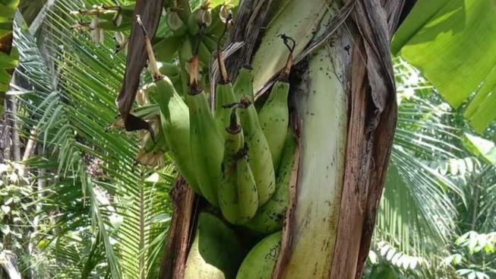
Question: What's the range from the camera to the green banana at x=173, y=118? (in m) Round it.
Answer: 1.3

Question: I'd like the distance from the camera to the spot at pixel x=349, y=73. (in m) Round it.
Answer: 1.5

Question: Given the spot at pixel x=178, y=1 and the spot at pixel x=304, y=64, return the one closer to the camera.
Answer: spot at pixel x=304, y=64

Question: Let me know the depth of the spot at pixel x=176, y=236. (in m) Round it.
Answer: 1.3

